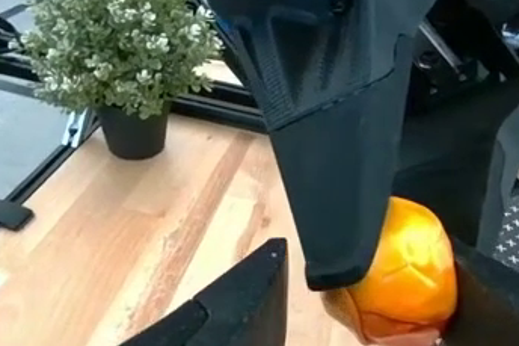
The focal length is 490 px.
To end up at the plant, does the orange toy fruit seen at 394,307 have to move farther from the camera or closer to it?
farther

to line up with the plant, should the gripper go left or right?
left

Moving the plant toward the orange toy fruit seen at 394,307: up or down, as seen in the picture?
down

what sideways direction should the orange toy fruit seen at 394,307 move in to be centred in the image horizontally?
left

